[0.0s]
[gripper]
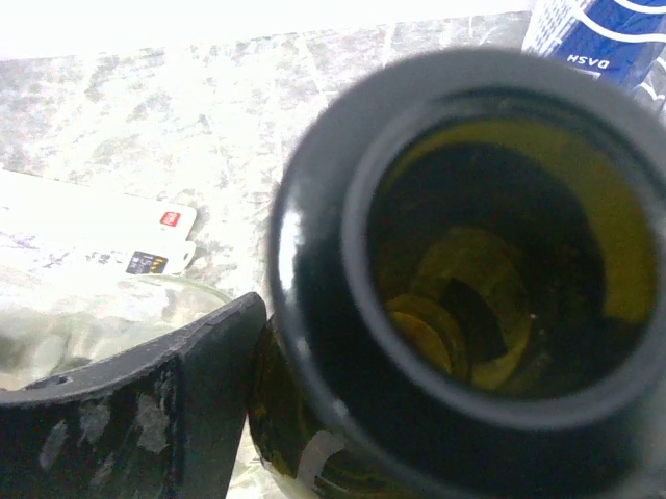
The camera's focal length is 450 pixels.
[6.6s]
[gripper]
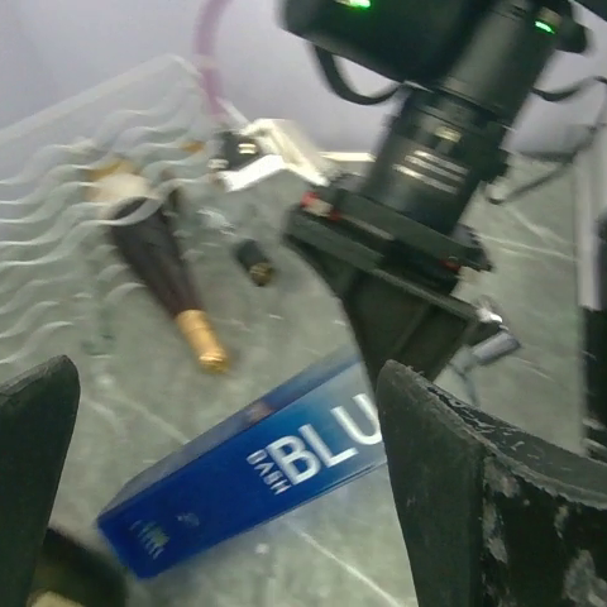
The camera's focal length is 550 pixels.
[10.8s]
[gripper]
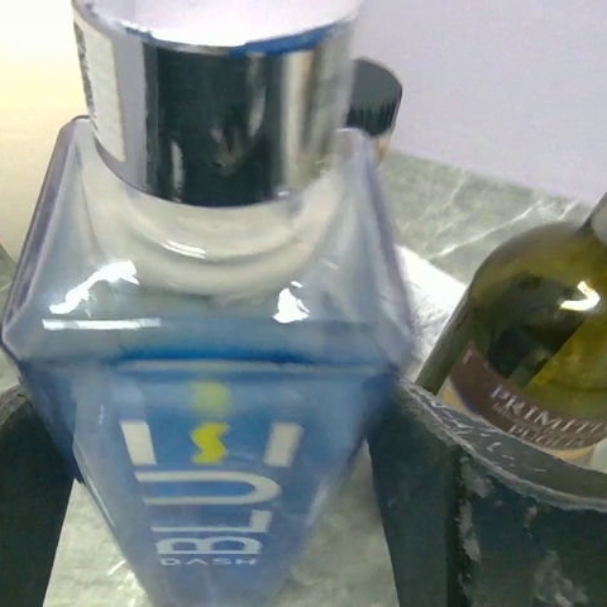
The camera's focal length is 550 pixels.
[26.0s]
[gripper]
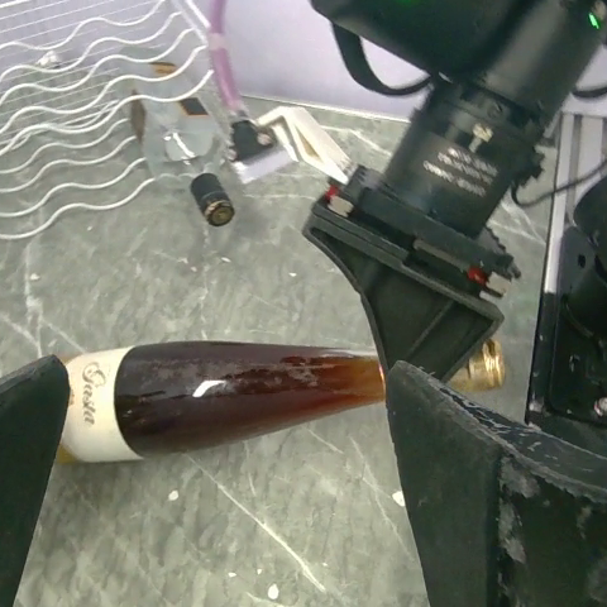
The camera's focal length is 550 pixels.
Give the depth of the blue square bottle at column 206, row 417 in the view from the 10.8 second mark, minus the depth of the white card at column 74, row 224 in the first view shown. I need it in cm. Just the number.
-24.3

